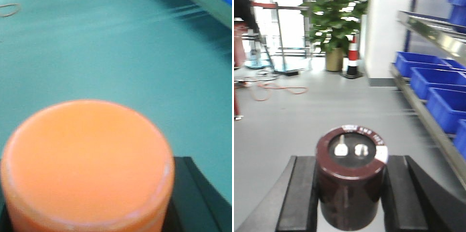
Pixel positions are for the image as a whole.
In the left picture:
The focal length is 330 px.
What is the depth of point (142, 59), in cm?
192.3
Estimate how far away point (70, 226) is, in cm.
8.4
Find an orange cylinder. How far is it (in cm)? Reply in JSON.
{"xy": [85, 159], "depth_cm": 10.0}
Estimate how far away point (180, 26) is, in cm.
218.2
